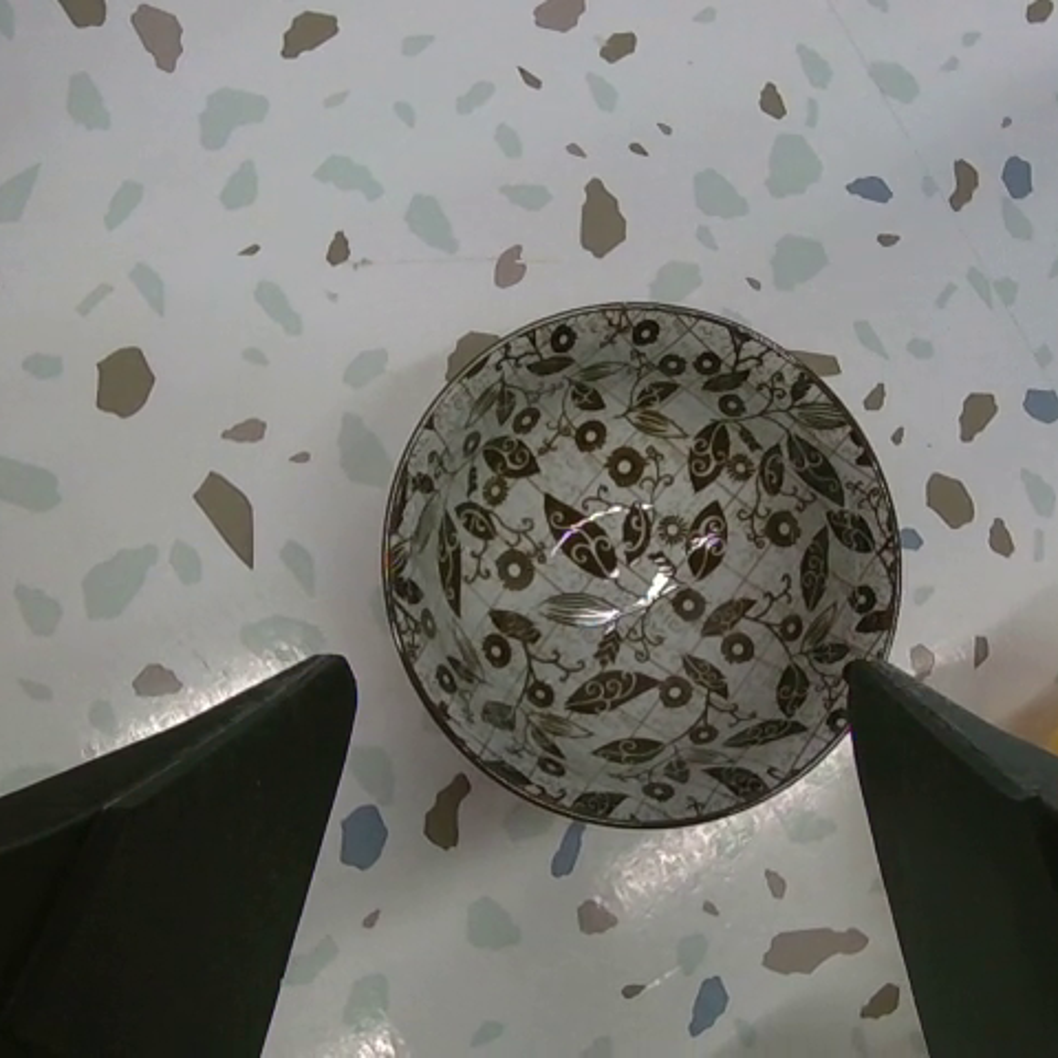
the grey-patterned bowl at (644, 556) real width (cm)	11.6
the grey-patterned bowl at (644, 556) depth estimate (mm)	239
